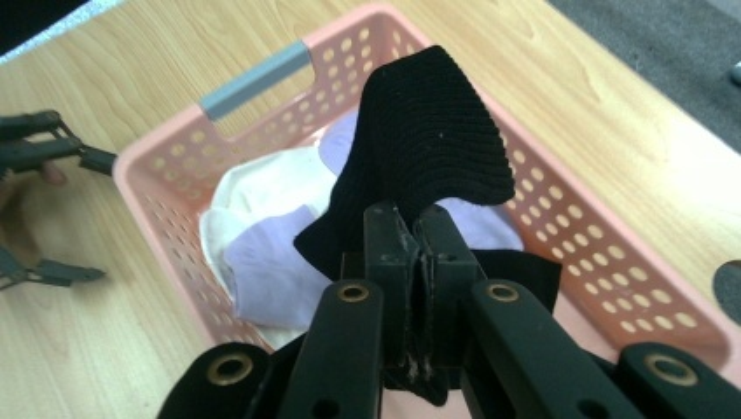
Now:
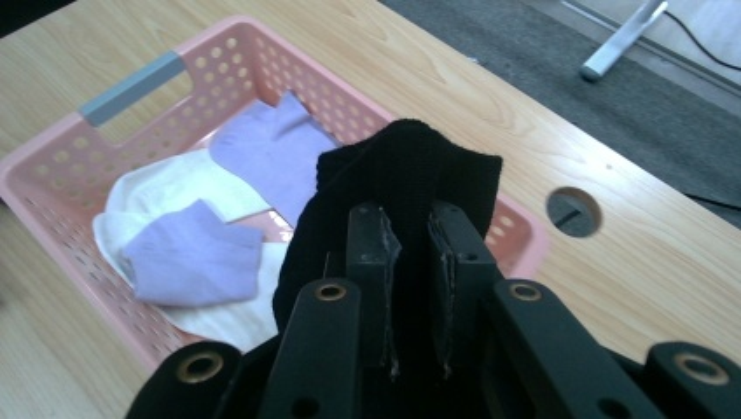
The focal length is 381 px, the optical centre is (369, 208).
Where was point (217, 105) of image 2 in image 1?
[334, 100]
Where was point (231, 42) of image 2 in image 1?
[364, 34]
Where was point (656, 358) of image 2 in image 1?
on the gripper
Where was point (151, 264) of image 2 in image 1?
[252, 278]
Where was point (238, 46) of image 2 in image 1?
[370, 38]
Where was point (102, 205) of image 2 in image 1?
[208, 198]
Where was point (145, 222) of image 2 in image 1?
[248, 223]
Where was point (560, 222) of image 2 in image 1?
[728, 304]
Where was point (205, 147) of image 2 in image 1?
[315, 145]
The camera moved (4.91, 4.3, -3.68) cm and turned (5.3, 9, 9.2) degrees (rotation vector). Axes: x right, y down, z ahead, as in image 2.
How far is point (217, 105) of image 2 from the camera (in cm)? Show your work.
Match in image 1: (334, 100)
Lens distortion: small
Corrected for the turn = (334, 100) rotated by (-5.3, -9, -9.2) degrees = (259, 146)
Shift in x = 259 − 217 = 42 px
Pixels from centre = 259 − 369 = -110 px
Depth = (focal length × move right − pixels from centre × move ahead) ÷ shift = (381 × 4.91 − (-110) × (-3.68)) ÷ 42 = (1870.71 − 404.8) ÷ 42 = 1465.91 ÷ 42 = 34.9 cm
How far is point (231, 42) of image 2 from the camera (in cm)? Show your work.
Match in image 1: (364, 34)
Lens distortion: small
Corrected for the turn = (364, 34) rotated by (-5.3, -9, -9.2) degrees = (280, 80)
Shift in x = 280 − 231 = 49 px
Pixels from centre = 280 − 369 = -89 px
Depth = (focal length × move right − pixels from centre × move ahead) ÷ shift = (381 × 4.91 − (-89) × (-3.68)) ÷ 49 = (1870.71 − 327.52) ÷ 49 = 1543.19 ÷ 49 = 31.5 cm
